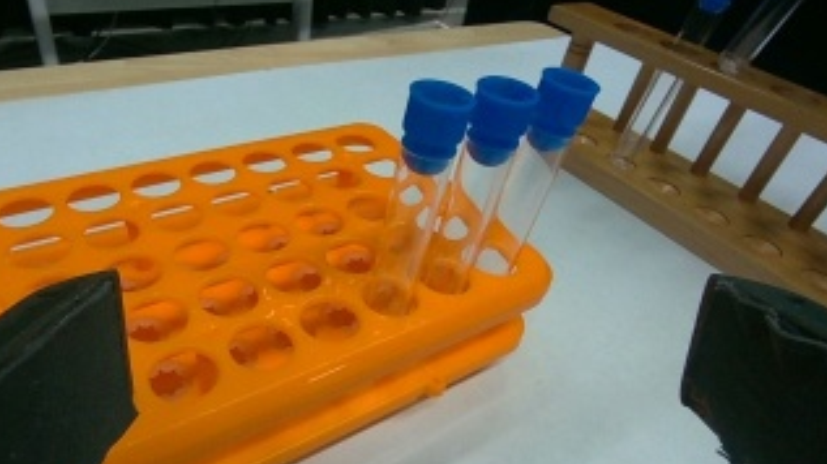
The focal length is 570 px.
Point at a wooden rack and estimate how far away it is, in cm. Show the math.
Location: (760, 243)
Edges: (697, 253), (768, 73)
Span in pixels = sqrt((768 - 697)^2 + (253 - 73)^2) = 193 px
Actual span ≈ 9.3 cm
Distance = focal length * actual span / span in pixels = 570 * 9.3 / 193 = 27.5 cm
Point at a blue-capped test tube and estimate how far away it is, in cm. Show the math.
Location: (442, 102)
Edges: (391, 192), (440, 203)
Span in pixels = sqrt((440 - 391)^2 + (203 - 192)^2) = 50 px
Actual span ≈ 1.3 cm
Distance = focal length * actual span / span in pixels = 570 * 1.3 / 50 = 14.8 cm
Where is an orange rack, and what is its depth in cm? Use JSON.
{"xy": [230, 228], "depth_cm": 19.7}
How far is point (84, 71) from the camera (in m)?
0.43
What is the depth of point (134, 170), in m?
0.22
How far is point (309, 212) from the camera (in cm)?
21.2
